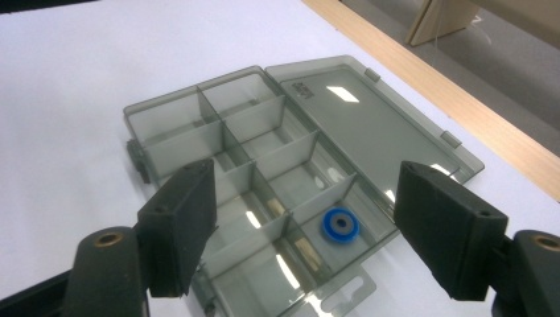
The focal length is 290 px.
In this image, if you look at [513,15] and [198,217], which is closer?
[198,217]

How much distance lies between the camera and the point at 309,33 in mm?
405

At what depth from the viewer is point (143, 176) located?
0.744 feet

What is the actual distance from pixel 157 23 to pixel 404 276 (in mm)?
406

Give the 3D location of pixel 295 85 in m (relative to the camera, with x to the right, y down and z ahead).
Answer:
(0.017, -0.080, 0.313)

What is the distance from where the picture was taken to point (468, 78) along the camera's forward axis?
1.551 m

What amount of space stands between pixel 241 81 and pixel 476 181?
0.250 metres

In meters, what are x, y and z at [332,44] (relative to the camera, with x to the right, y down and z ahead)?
(0.073, -0.157, 0.395)

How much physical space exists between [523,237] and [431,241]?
22mm

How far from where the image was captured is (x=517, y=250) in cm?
6.1

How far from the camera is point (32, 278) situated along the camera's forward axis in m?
0.190

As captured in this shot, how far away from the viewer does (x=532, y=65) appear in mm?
1687

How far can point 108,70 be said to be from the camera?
0.316 meters

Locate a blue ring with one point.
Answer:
(340, 225)

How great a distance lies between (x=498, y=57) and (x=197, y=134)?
2100 millimetres

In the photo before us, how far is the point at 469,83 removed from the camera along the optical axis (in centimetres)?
152.1

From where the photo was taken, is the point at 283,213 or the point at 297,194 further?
the point at 297,194
